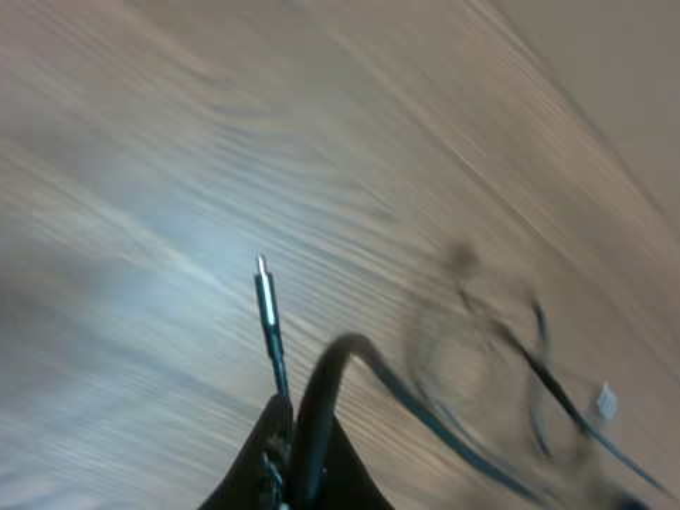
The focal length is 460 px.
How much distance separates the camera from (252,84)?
13.12 inches

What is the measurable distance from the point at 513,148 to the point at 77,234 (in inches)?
16.15

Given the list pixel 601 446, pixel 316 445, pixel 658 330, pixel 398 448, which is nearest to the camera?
pixel 316 445

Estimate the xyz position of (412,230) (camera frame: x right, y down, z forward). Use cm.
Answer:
(6.3, -2.2, 41.2)

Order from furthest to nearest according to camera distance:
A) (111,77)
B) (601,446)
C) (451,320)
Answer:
(601,446) > (451,320) > (111,77)

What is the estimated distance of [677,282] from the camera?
659mm

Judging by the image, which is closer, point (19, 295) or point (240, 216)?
point (19, 295)

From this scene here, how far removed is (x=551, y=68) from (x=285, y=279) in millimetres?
388

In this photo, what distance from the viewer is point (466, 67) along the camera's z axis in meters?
0.45

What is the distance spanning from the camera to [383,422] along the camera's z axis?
0.39 metres

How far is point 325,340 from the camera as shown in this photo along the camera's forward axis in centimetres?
36.4

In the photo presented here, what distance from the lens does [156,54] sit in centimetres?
29.7

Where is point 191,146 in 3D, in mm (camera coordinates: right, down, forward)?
(-102, -74, 309)

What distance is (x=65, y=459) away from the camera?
0.875 feet

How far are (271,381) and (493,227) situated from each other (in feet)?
0.88

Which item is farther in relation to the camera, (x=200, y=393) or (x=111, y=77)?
(x=200, y=393)

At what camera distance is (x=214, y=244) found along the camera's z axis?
12.48 inches

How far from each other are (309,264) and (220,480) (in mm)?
169

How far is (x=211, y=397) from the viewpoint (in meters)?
0.32

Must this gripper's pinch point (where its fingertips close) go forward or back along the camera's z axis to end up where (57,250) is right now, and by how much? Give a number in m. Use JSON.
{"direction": "forward", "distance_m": 0.170}

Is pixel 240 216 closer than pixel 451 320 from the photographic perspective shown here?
Yes

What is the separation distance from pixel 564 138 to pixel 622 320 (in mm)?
239

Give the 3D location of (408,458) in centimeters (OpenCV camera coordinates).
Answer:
(6.0, 17.9, 40.8)

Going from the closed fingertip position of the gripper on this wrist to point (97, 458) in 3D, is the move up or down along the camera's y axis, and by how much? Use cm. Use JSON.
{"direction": "down", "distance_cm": 9.4}

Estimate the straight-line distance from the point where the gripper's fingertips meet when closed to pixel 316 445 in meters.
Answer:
0.03

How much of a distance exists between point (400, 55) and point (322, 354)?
264mm

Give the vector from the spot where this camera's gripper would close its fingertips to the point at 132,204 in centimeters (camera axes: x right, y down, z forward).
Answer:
(-12.6, -6.6, 19.4)
